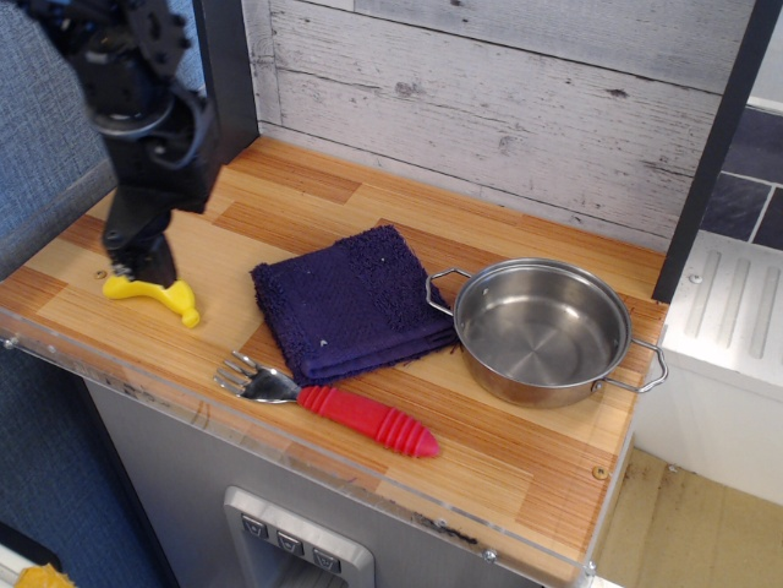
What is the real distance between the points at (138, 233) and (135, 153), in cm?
4.1
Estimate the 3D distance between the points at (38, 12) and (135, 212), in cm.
10.2
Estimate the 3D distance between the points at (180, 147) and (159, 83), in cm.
2.9
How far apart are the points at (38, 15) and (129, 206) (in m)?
0.099
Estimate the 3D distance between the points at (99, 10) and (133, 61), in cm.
4.2
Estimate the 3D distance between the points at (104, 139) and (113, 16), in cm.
8.0
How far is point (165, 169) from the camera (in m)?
0.359
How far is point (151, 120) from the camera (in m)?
0.337
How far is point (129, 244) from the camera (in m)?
0.373
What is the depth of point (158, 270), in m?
0.391
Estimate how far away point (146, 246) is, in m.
0.372
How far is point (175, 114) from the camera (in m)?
0.343
